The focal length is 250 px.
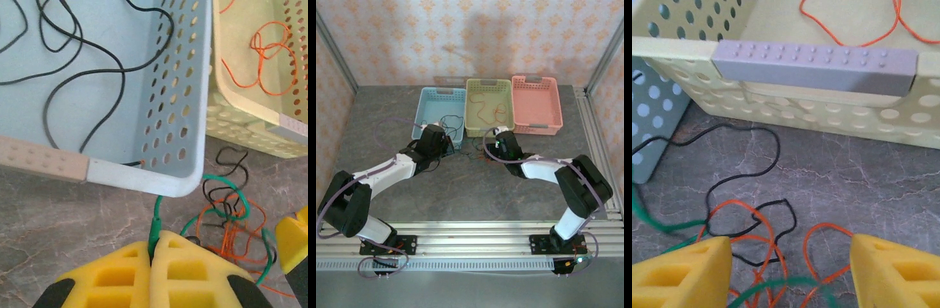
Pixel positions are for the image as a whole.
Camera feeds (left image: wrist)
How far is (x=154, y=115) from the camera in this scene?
7.90 inches

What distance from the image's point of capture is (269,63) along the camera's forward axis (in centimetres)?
35.2

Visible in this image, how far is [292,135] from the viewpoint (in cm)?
20.5

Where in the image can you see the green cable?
[157,214]

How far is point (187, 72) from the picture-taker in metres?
0.18

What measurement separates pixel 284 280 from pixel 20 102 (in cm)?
31.9

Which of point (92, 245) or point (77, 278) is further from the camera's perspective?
point (92, 245)

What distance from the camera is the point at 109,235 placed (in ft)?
0.64

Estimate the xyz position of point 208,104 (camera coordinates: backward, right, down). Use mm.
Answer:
(-189, 41, -37)

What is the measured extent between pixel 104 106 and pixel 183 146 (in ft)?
0.29

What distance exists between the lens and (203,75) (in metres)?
0.16

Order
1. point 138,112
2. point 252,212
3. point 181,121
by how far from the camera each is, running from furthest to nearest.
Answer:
point 252,212, point 138,112, point 181,121

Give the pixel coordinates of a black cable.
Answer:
[68, 64]

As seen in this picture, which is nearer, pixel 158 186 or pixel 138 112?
pixel 158 186

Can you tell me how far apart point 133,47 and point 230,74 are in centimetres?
12.1

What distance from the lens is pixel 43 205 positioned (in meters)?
0.17

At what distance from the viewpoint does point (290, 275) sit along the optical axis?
17.3cm

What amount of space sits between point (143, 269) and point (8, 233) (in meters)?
0.13

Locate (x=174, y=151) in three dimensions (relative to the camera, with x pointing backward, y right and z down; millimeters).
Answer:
(-163, 13, -1)
